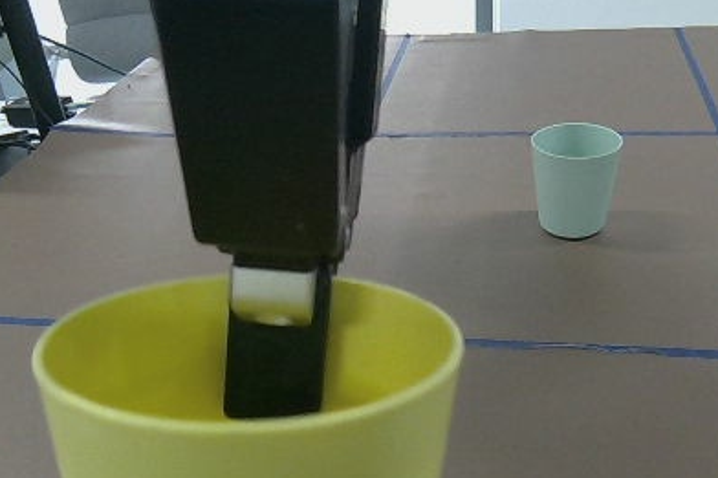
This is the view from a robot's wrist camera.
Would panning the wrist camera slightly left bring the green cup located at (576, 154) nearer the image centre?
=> no
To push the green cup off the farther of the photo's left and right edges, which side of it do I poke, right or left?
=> right
